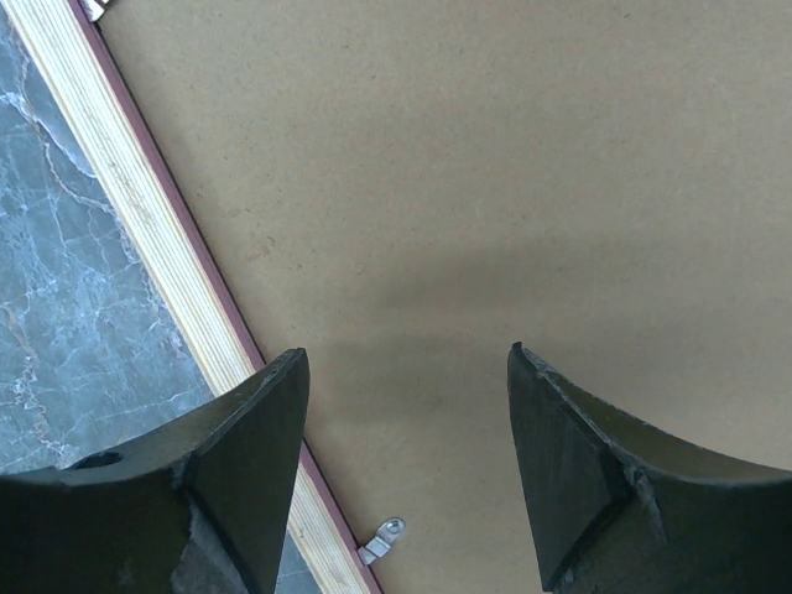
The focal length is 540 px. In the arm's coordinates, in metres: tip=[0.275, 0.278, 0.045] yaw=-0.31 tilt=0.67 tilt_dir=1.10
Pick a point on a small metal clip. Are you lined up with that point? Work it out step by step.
Small metal clip: at (374, 551)
Where the gripper would land if lowered vertically: (397, 329)
Error right in the image ~ -0.009 m
Error up in the image ~ -0.084 m
Image right, in the arm's axes = (cos(yaw), sin(yaw)) = (cos(-0.31), sin(-0.31)) = (0.952, -0.305)
Image up, in the arm's axes = (-sin(yaw), cos(yaw)) = (0.305, 0.952)
Move = error right * image right + error up * image up = -0.009 * (0.952, -0.305) + (-0.084) * (0.305, 0.952) = (-0.034, -0.077) m
Target = tip + move = (0.275, 0.278) + (-0.034, -0.077) = (0.241, 0.201) m
Distance to move = sqrt((-0.034)**2 + (-0.077)**2) = 0.084 m
Lined up (within 0.02 m)? 0.084 >= 0.02, so no
